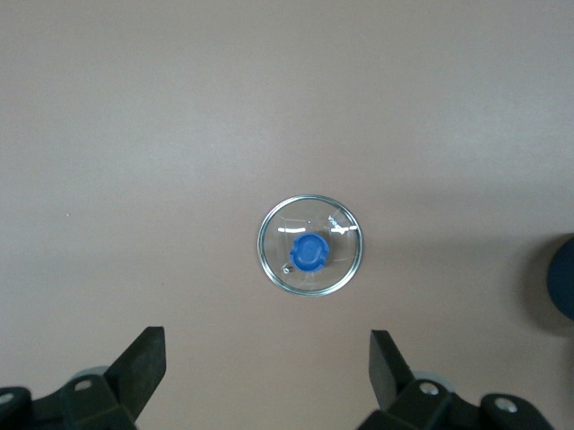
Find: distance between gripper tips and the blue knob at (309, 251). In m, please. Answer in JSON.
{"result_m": 0.363}
